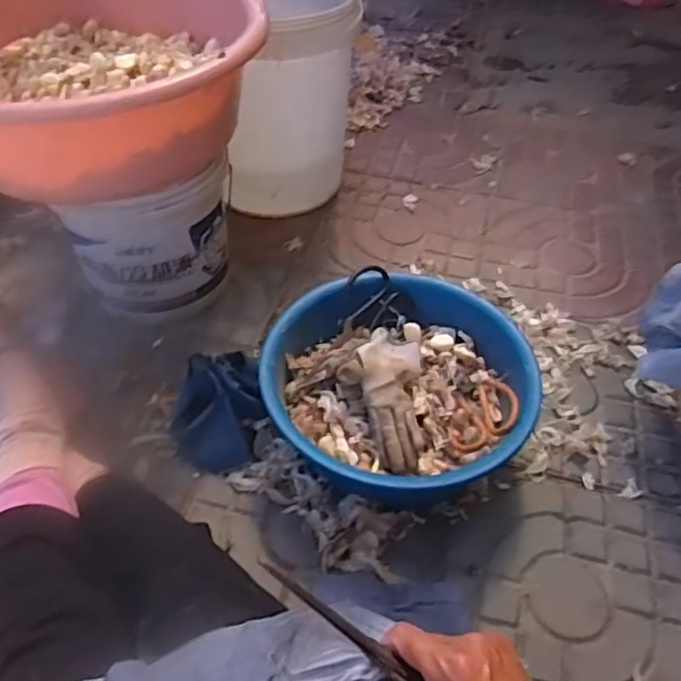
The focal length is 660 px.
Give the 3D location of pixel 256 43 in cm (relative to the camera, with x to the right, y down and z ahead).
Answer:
(-9.9, -34.9, 75.3)

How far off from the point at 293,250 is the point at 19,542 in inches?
25.19

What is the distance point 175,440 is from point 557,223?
2.478 ft

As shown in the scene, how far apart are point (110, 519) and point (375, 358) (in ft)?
1.12

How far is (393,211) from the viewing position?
1.21m

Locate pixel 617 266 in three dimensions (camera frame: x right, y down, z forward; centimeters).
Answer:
(45.4, -12.3, 107.8)

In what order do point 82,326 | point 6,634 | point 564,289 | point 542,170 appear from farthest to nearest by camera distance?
point 542,170 > point 564,289 > point 82,326 > point 6,634

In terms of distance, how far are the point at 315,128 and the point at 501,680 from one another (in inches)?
36.06

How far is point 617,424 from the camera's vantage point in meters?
0.88

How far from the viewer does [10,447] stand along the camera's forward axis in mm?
692

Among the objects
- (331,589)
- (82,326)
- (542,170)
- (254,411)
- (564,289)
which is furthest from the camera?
(542,170)

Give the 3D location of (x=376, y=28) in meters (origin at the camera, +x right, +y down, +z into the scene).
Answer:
(0.096, -0.822, 1.692)

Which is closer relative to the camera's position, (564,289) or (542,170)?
(564,289)

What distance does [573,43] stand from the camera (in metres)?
1.55

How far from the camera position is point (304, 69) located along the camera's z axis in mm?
997

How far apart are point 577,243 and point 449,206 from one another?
0.779 feet

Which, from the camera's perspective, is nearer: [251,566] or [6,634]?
[6,634]

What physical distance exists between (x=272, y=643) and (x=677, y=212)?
1.05 meters

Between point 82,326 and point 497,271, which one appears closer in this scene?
point 82,326

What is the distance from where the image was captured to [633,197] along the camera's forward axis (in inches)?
46.25

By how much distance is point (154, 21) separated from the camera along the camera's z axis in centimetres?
98.3

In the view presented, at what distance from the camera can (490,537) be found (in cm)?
78.7

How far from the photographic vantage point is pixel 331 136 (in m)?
1.15
